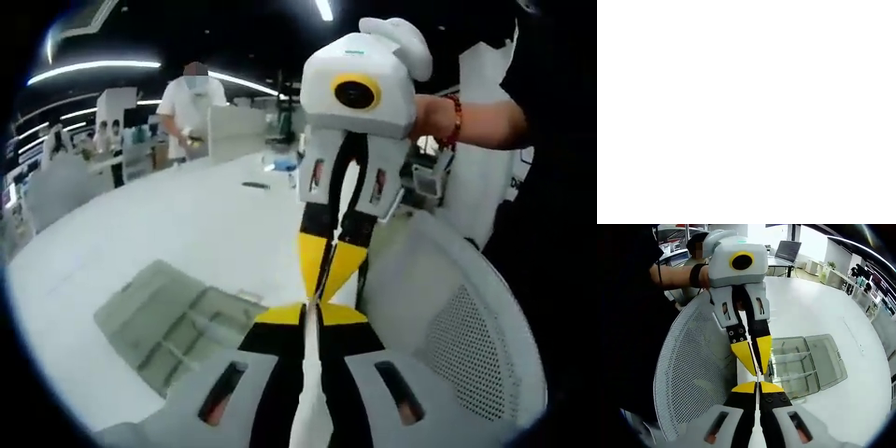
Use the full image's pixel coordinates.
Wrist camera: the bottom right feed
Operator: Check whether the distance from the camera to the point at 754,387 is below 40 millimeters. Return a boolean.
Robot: false
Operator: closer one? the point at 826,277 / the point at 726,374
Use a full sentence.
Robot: Of the point at 826,277 and the point at 726,374, the camera is closer to the point at 726,374.
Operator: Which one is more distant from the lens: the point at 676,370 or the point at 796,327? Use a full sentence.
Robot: Of the two, the point at 676,370 and the point at 796,327, the farther is the point at 796,327.
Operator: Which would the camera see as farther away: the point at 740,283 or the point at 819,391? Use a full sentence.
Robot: For the point at 740,283 versus the point at 819,391, the deeper object is the point at 819,391.
